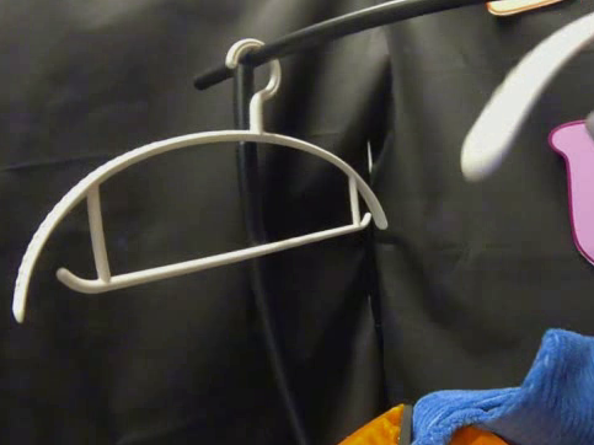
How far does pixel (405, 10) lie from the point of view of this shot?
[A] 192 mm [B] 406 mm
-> [A]
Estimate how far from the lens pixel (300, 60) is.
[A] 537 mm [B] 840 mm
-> [A]
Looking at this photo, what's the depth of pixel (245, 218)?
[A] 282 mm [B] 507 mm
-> [A]
